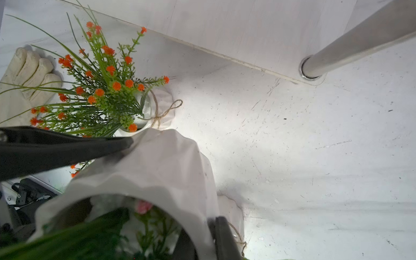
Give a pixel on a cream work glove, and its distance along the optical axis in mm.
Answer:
(23, 81), 387 mm

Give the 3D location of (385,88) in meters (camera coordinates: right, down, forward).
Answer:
(0.277, -0.061, 0.287)

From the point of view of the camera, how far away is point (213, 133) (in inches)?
13.39

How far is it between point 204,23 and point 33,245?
27.7 centimetres

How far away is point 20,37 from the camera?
399 mm

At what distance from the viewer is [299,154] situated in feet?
1.041

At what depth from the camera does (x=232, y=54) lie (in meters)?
0.260

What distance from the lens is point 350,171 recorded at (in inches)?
12.05

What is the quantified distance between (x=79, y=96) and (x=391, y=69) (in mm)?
456

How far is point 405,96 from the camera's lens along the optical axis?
0.283 metres

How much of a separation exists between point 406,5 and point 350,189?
293 millimetres

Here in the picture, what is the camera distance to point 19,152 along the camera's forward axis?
0.076m

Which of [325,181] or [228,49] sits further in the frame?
[325,181]

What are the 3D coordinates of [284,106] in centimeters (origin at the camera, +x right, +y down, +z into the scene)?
(13.2, -3.8, 31.5)

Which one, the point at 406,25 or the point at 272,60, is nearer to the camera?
the point at 406,25

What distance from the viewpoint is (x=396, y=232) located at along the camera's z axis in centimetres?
30.2

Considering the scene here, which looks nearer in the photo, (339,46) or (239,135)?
(339,46)

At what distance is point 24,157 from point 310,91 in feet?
1.143
